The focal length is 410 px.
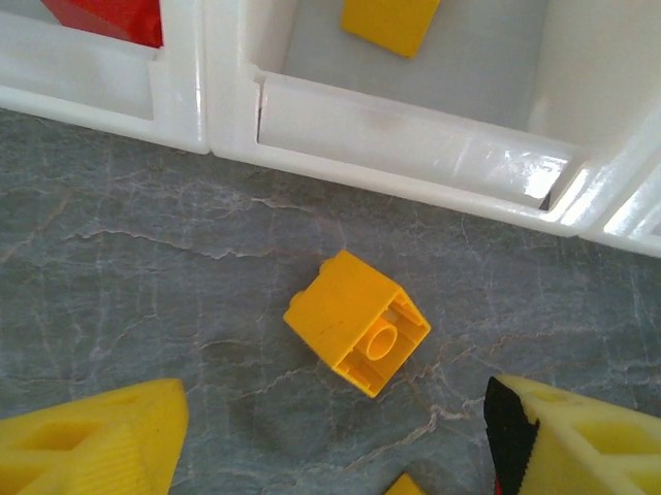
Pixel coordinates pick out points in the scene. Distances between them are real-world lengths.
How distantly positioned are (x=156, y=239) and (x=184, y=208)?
0.051 feet

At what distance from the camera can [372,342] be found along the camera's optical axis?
134 mm

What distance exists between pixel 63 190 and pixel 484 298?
0.164 m

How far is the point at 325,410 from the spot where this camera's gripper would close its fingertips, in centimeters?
5.7

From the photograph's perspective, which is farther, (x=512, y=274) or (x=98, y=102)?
(x=512, y=274)

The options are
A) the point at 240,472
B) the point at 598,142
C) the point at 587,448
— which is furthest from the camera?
the point at 240,472

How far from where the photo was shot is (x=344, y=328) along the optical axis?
0.123 metres

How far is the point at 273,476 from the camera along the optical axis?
14.2 centimetres

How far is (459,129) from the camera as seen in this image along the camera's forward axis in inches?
4.46

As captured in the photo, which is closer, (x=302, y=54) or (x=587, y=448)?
(x=587, y=448)

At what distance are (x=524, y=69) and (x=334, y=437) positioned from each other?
16.1cm

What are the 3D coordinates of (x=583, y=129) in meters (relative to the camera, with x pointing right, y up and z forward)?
(0.078, 0.036, 0.121)

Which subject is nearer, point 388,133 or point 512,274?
point 388,133

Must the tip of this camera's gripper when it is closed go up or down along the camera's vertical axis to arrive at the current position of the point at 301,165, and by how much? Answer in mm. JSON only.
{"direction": "up", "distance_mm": 60}

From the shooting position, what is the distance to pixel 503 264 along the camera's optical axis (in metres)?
0.155

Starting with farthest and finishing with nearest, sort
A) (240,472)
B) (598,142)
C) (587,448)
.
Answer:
(240,472) > (598,142) > (587,448)

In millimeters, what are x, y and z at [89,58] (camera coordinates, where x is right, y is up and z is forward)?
(-66, 53, 112)

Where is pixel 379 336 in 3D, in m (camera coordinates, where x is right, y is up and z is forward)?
(0.018, -0.029, 0.134)

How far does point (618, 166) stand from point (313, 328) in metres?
0.098

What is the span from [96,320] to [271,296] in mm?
64

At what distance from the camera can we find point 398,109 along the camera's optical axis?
0.113 metres

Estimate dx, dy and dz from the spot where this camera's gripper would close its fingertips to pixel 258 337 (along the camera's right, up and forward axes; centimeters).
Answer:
(-2.6, 0.2, 5.5)

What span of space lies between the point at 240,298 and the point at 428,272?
0.071 metres

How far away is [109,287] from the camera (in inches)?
5.83

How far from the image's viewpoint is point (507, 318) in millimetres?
153

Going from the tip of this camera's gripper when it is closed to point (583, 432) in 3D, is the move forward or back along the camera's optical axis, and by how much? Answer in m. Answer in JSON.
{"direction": "back", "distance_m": 0.025}

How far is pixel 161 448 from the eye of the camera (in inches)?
3.39
